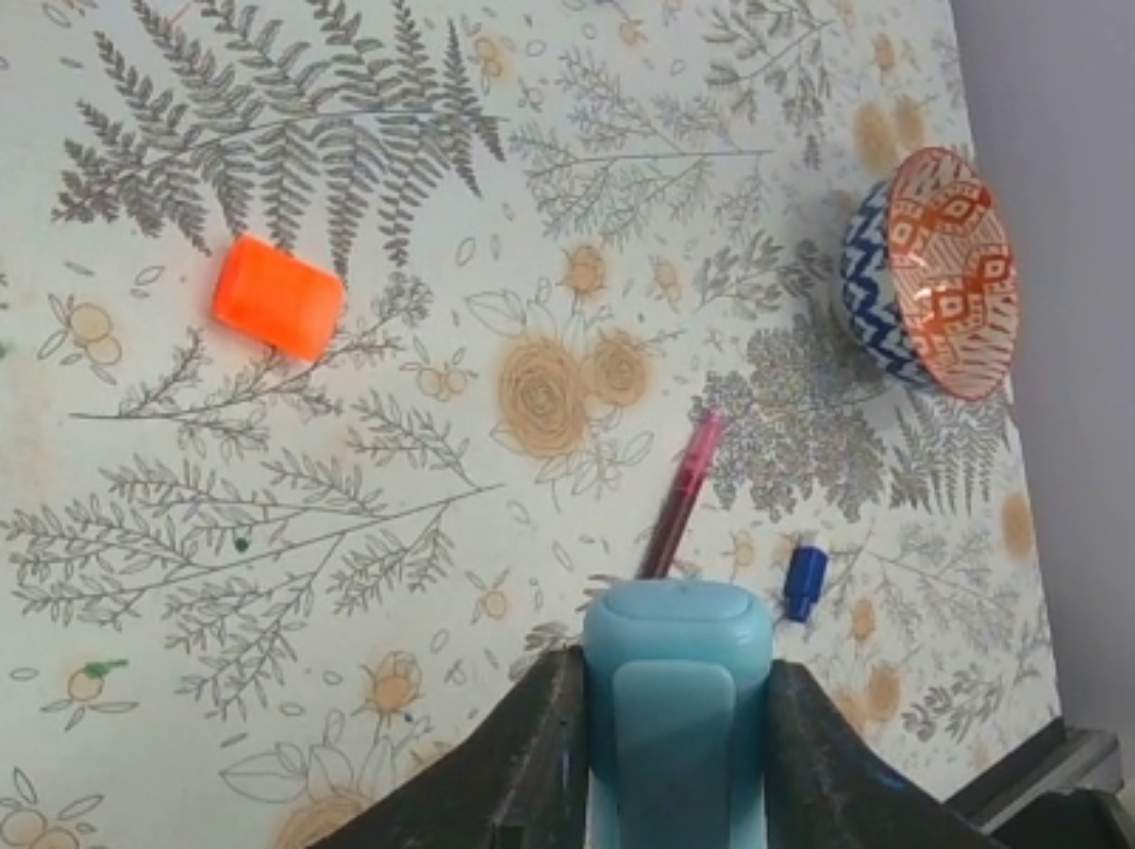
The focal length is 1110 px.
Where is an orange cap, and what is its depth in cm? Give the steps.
Location: (275, 298)
Edge pixels: (223, 274), (336, 326)
Size in pixels = √((336 − 223)² + (326 − 274)²) = 124 px
Physical size ≈ 3.3 cm
Distance from the camera = focal length × physical size ÷ size in pixels = 1110 × 3.3 ÷ 124 = 29.5 cm
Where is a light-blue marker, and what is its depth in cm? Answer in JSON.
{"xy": [672, 652], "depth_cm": 13.6}
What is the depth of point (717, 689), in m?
0.136
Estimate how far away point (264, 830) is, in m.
0.312
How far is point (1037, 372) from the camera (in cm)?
70.4
